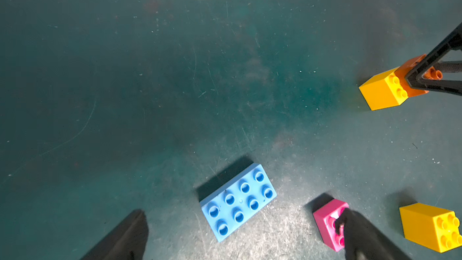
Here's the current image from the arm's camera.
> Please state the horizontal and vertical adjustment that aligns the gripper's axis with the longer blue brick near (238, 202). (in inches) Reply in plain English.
It's 0.2 in to the left and 2.8 in down.
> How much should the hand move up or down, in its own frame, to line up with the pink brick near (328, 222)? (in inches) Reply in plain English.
The TCP, moving up or down in the gripper's frame to center on the pink brick near (328, 222), needs to go 4.2 in down.
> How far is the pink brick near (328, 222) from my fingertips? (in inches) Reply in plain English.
Looks like 6.0 in.
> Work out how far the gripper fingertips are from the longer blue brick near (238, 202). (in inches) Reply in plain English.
3.9 in, roughly.
